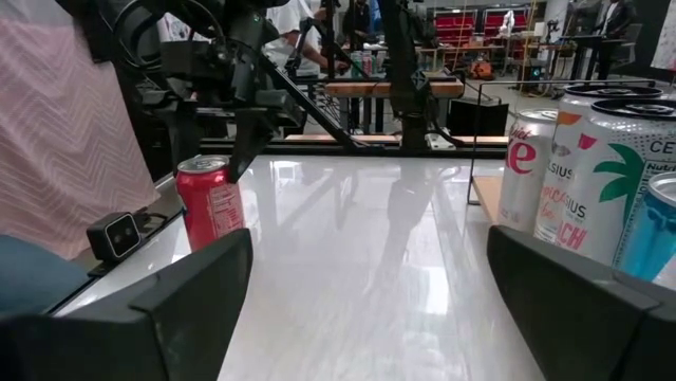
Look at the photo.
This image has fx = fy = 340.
Would a 40 cm advance of the TCP along its approach vector fall short of the silver lid at (203, 164)? Yes or no?
No
would 37 cm of forward travel leave the gripper short of the red can at (212, 197)
Yes or no?
No
sideways offset the red can at (212, 197) vs gripper
Answer in centimetres.
left: 13.8
Q: fingertip offset to the tall white can at (585, 94) in gripper frame, in centimetres?
right: 15.8 / up: 3.6 / forward: 14.3
In order to align with the silver lid at (203, 164), should the arm translate left or right?
left
what in-plane offset gets the end effector aligned with the blue can at (646, 254) in the wrist cam view
Answer in centimetres.
right: 11.8 / down: 1.9
If we only count the gripper's forward direction, how far is the blue can at (646, 254) from the fingertips, in centimetres? Just the number.
2.7
